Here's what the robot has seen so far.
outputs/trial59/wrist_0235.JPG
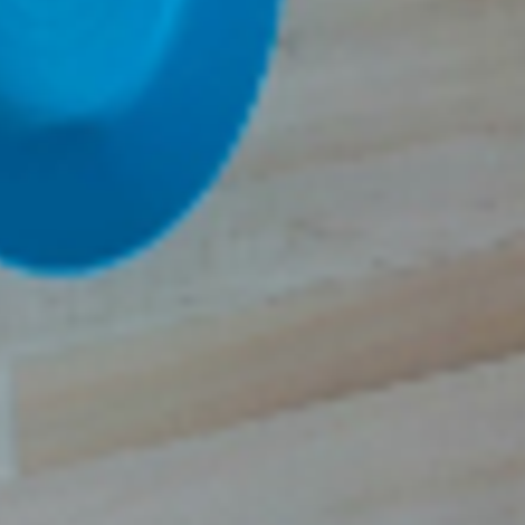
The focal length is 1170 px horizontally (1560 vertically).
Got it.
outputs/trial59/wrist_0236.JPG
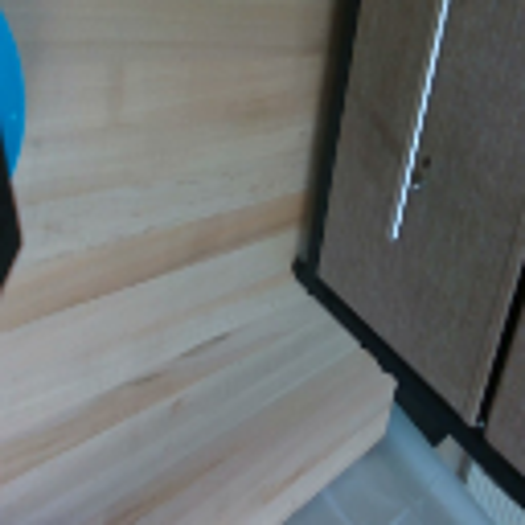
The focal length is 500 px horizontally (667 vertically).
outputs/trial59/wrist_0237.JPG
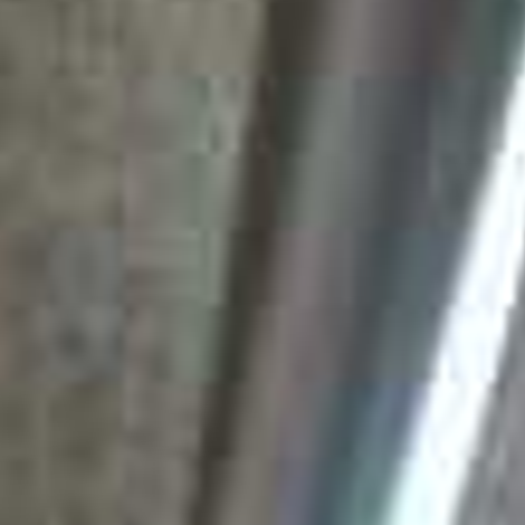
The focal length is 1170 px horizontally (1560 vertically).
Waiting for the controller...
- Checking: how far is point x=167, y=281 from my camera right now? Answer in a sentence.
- The distance between the lens and point x=167, y=281 is 8 cm.
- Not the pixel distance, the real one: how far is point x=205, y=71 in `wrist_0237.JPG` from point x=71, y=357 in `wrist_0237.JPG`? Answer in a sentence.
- Point x=205, y=71 in `wrist_0237.JPG` and point x=71, y=357 in `wrist_0237.JPG` sit about 2 cm from each other.
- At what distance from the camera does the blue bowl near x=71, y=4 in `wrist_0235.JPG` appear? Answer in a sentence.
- The blue bowl near x=71, y=4 in `wrist_0235.JPG` has a depth from the camera of 34 cm.
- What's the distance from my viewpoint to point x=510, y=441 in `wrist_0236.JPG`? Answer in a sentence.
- The z-distance from the camera to point x=510, y=441 in `wrist_0236.JPG` is 45 cm.
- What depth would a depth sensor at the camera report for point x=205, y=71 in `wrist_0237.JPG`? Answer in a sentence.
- Point x=205, y=71 in `wrist_0237.JPG` sits 7 cm from the camera.
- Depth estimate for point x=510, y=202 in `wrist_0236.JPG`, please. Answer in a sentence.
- Looking through the camera, point x=510, y=202 in `wrist_0236.JPG` is about 42 cm away.
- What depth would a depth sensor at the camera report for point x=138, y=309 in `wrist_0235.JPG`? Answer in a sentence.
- From the lens, point x=138, y=309 in `wrist_0235.JPG` is about 37 cm away.
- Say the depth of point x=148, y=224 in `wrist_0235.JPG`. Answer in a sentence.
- The camera sees point x=148, y=224 in `wrist_0235.JPG` at a depth of 33 cm.
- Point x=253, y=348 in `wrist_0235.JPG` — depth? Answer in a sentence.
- From where the picture was taken, point x=253, y=348 in `wrist_0235.JPG` is about 39 cm away.
